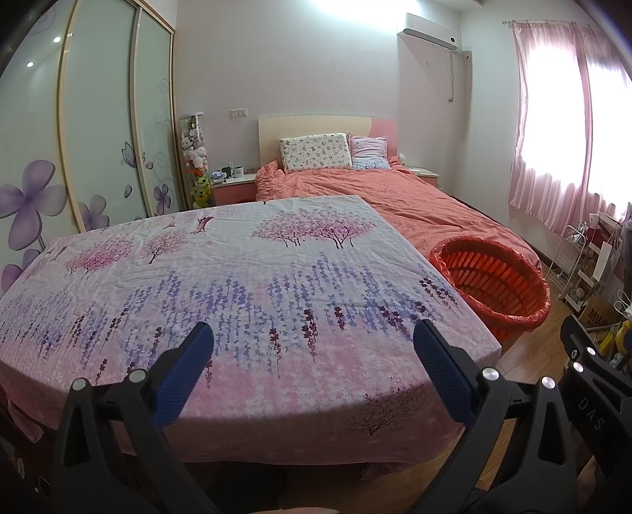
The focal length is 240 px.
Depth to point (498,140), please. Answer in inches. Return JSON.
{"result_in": 77.0}
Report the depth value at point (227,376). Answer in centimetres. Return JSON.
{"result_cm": 21.1}
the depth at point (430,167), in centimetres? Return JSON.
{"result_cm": 269.6}
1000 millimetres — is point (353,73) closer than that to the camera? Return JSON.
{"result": false}
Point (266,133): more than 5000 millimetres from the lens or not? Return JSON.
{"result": false}
